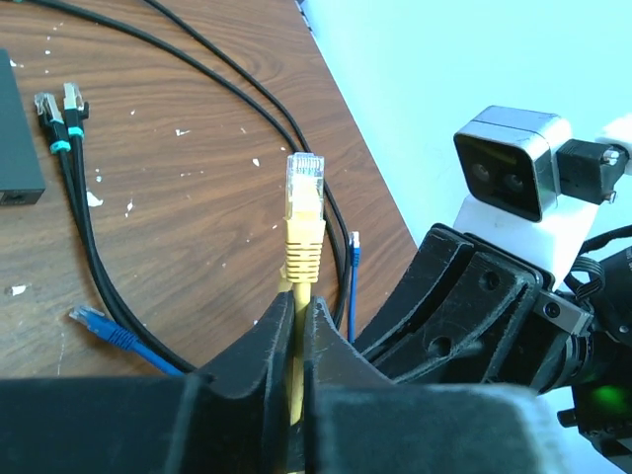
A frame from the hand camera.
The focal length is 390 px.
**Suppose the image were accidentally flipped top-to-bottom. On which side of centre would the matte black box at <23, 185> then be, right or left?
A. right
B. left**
B

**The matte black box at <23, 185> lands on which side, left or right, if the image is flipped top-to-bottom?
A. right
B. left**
B

